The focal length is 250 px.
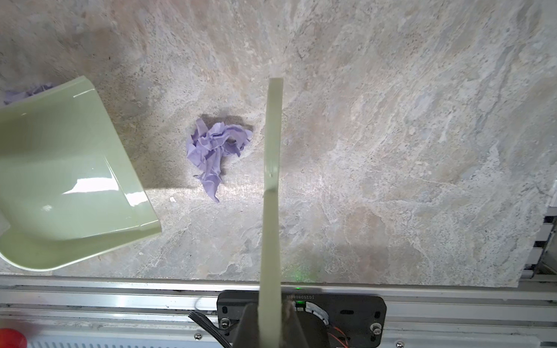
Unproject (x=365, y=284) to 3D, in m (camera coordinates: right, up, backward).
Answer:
(0.097, -0.116, -0.289)

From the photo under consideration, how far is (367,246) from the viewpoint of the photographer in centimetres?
28.5

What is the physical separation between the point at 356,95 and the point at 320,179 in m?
0.081

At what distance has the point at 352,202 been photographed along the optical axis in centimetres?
26.7

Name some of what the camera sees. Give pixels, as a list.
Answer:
- flat scraper [271,166]

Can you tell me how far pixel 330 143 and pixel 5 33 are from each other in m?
0.310

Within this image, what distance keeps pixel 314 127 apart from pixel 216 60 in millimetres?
106

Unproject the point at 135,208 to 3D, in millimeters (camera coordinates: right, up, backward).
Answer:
(-141, -32, -239)

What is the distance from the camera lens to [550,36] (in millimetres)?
219

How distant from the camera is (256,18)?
0.211 m

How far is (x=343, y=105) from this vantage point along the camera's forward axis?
0.773 feet

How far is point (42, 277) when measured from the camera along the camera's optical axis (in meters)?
0.302

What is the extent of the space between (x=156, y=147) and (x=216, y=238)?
0.113 meters

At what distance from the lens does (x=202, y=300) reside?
1.012 ft

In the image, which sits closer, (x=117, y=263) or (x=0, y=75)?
(x=0, y=75)

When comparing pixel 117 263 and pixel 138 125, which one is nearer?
pixel 138 125

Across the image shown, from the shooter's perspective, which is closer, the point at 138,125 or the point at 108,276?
the point at 138,125

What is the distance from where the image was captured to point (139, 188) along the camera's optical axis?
232 millimetres
